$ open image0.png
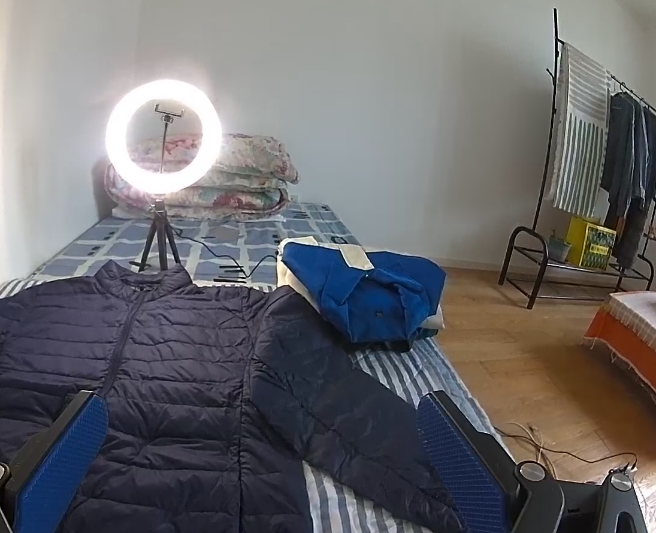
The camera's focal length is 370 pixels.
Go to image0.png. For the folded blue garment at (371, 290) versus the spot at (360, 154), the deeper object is the spot at (360, 154).
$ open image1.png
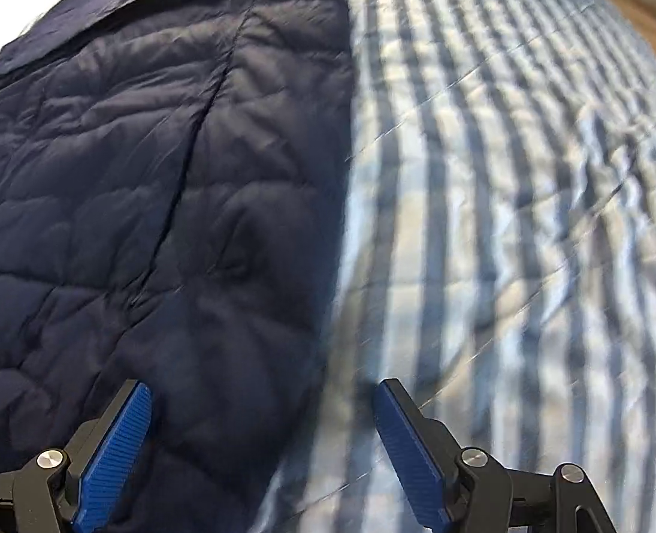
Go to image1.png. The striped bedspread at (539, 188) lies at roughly 0.12 m from the camera.
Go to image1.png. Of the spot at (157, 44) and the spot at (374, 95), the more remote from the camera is the spot at (157, 44).
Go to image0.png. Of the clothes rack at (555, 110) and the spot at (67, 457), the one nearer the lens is the spot at (67, 457).
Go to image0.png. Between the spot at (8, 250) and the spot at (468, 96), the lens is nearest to the spot at (8, 250).
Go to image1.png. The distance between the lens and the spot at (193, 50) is 0.18 m.
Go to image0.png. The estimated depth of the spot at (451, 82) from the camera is 1.67 m.
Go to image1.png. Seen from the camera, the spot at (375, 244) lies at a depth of 0.12 m.
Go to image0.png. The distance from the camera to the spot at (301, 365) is 0.50 m.
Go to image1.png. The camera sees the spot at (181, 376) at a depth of 0.10 m.
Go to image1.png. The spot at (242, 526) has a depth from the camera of 0.08 m.
